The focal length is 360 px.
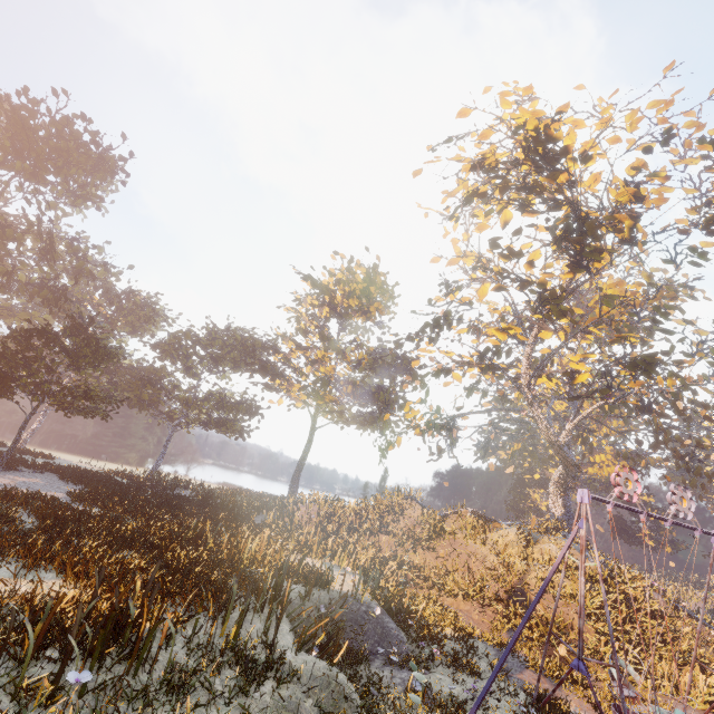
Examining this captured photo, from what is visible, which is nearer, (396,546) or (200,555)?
(200,555)

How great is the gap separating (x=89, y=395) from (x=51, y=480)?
510cm

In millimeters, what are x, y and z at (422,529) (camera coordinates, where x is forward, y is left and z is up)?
(23438, -4285, -11316)

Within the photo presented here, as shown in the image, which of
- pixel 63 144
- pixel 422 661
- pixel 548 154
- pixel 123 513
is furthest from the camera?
pixel 63 144

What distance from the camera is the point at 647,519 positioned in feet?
159

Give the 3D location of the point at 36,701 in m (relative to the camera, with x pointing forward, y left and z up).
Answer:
(4.44, 3.99, -4.28)

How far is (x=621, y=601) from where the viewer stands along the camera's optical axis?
17.7 m

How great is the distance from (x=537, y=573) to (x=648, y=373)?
43.1ft

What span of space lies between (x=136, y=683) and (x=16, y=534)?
6426mm

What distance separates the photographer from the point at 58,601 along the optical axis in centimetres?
530

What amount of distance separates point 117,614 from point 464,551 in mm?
19715

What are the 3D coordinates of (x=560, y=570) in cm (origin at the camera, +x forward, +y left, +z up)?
(1917, -1093, -1147)

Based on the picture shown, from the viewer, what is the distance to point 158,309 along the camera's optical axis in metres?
42.3

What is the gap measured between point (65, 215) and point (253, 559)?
3465 centimetres

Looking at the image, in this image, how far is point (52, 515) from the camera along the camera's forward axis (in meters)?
11.8

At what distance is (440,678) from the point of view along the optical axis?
10461 mm

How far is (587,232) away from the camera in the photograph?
18.0 meters

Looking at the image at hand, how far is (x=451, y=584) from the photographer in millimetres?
20078

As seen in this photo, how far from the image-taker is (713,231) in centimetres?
1867

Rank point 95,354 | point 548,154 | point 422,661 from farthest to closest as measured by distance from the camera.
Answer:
point 95,354
point 548,154
point 422,661

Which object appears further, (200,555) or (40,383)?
(40,383)

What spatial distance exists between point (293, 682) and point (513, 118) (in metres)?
21.3

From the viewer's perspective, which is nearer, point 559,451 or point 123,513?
point 123,513
